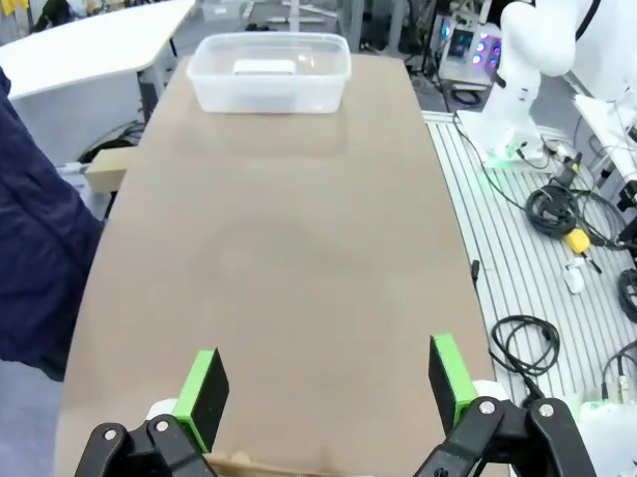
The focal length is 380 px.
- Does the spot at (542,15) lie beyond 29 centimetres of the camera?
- Yep.
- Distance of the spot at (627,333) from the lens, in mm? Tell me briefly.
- In camera coordinates, the spot at (627,333) has a depth of 639 millimetres.
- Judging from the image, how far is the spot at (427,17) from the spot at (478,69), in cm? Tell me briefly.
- The distance of the spot at (427,17) from the spot at (478,69) is about 57.1 centimetres.
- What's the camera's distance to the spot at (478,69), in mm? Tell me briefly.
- From the viewpoint of this photo, the spot at (478,69) is 2504 millimetres away.
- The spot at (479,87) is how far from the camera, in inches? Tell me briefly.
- The z-distance from the camera to the spot at (479,87) is 98.6 inches.
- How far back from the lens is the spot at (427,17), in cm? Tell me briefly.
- The spot at (427,17) sits 228.9 centimetres from the camera.
